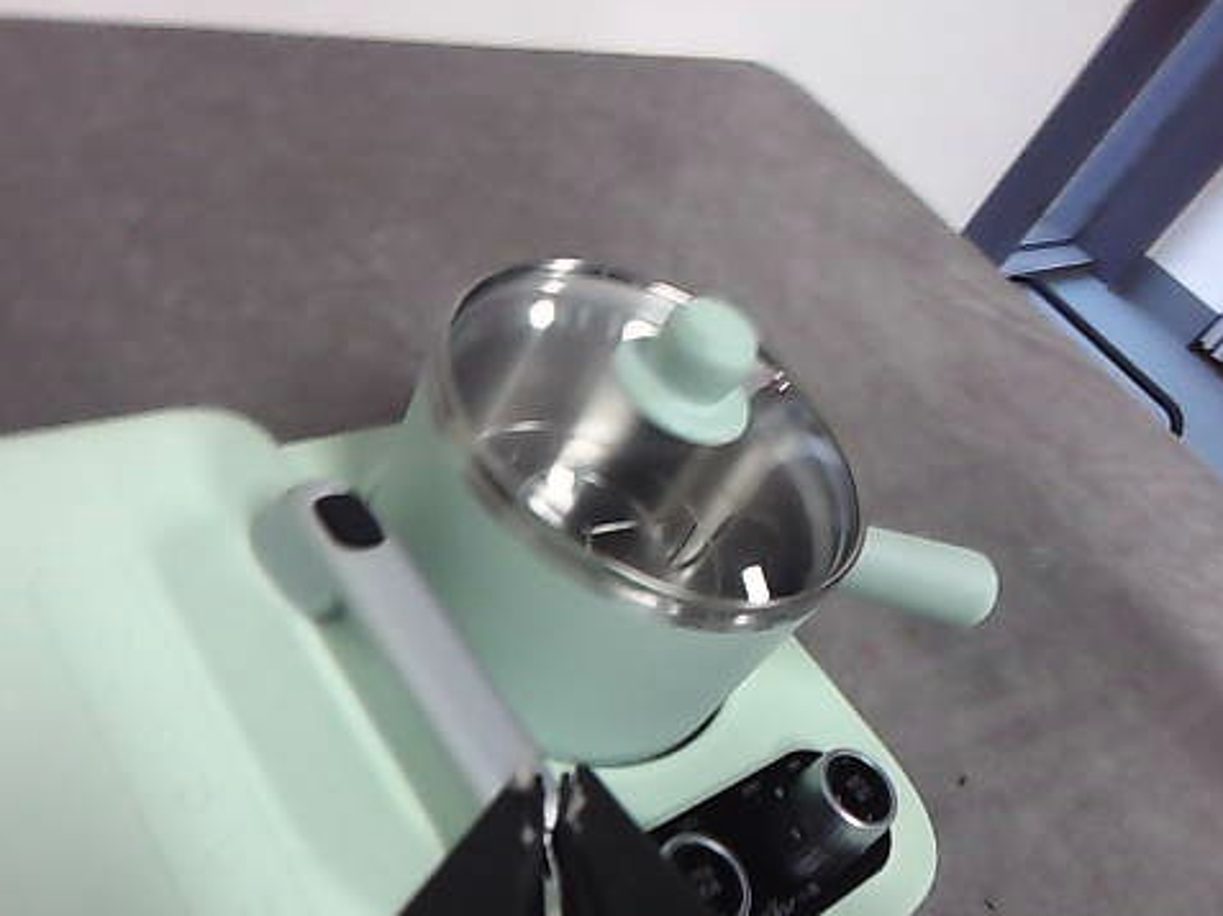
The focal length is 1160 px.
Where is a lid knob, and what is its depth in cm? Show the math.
Location: (683, 373)
Opposite edges: (665, 321), (739, 432)
Apparent span = sqrt((739 - 665)**2 + (432 - 321)**2) = 133 px
Actual span ~ 4.2 cm
Distance = focal length * actual span / apparent span = 1160 * 4.2 / 133 = 36.6 cm
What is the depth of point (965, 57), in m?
1.323
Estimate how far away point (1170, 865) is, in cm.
57.1
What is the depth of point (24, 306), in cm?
50.9
